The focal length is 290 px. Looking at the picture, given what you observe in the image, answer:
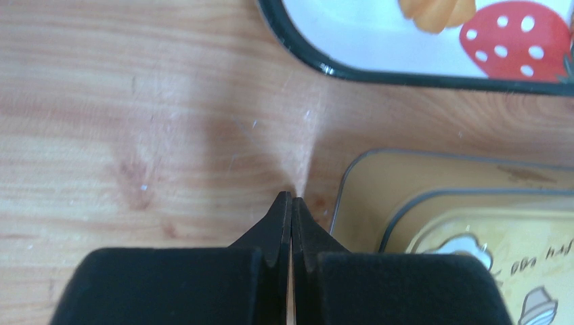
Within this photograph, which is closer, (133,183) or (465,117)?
(133,183)

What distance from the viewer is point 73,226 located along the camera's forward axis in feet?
0.443

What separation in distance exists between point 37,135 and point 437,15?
0.591 ft

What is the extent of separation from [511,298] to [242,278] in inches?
5.47

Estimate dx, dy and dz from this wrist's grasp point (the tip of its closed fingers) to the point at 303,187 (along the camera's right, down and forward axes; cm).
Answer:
(0.7, -0.7, 0.3)

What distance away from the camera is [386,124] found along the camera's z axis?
0.148m

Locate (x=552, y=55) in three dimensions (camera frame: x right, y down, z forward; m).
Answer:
(0.133, -0.057, 0.148)

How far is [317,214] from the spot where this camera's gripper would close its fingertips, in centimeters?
2.0

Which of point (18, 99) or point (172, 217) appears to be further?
point (172, 217)

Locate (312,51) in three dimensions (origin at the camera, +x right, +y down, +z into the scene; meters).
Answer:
(0.008, -0.044, 0.112)

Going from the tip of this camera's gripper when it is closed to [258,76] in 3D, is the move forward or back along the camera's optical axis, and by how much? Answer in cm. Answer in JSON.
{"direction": "back", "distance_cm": 2.2}

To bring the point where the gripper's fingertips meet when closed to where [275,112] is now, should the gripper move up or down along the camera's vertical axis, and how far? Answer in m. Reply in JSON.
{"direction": "up", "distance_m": 0.043}

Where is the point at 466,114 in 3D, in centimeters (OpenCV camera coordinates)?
(9.4, -2.8, 15.6)

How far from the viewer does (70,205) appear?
0.430 feet

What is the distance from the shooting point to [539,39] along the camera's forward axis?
0.481ft

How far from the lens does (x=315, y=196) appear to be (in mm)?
156

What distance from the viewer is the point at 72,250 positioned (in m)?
0.139

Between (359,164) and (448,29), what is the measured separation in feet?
0.246

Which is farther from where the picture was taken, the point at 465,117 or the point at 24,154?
the point at 465,117

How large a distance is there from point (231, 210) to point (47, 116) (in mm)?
87

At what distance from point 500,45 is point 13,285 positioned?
0.263 metres

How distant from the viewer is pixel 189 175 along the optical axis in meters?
0.137

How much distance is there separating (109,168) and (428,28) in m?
0.157

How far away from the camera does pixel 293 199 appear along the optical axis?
13.7 centimetres

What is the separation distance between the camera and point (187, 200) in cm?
14.2
